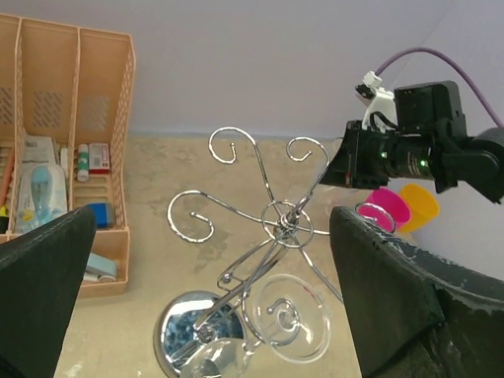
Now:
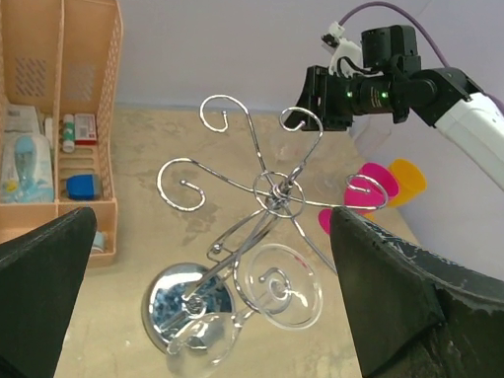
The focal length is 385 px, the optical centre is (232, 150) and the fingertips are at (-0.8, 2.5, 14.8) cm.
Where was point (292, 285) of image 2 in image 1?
[300, 316]
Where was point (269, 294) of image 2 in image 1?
[277, 325]
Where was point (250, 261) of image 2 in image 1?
[258, 291]
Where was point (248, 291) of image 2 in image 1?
[255, 323]
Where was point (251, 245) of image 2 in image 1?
[260, 274]
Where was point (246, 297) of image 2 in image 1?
[254, 328]
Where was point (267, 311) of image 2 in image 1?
[274, 343]
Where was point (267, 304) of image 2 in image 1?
[274, 336]
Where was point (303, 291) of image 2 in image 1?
[311, 323]
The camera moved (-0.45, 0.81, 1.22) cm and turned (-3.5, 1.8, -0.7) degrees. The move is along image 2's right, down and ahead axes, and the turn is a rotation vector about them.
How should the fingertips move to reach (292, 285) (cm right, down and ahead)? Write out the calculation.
Match in image 1: (300, 316)
Lens distortion: small
With the camera's turn undone = (300, 316) rotated by (3.5, -1.8, 0.7) degrees = (284, 289)
Shift in x = 284 - 292 = -8 px, too small to triangulate
Depth ≈ 30.8 cm
Right of the camera = (x - centre x) · depth / focal length = (292 - 232) · 30.8 / 385 = 4.8 cm
Down from the camera = (y - centre y) · depth / focal length = (285 - 150) · 30.8 / 385 = 10.8 cm
From the fingertips = (right, down, depth) - fingertips = (4.8, 10.8, 30.8) - (-0.8, 2.5, 14.8) = (5.6, 8.3, 16.0) cm
Would closing now pinch that exact spot? no
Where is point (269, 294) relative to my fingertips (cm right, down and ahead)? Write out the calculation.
Match in image 1: (277, 325)
Lens distortion: small
With the camera's turn undone = (277, 325) rotated by (3.5, -1.8, 0.7) degrees = (262, 297)
Shift in x = 262 - 269 = -7 px, too small to triangulate
Depth ≈ 29.6 cm
Right of the camera = (x - centre x) · depth / focal length = (269 - 232) · 29.6 / 385 = 2.8 cm
Down from the camera = (y - centre y) · depth / focal length = (294 - 150) · 29.6 / 385 = 11.1 cm
From the fingertips = (right, down, depth) - fingertips = (2.8, 11.1, 29.6) - (-0.8, 2.5, 14.8) = (3.6, 8.6, 14.8) cm
Would closing now pinch that exact spot? no
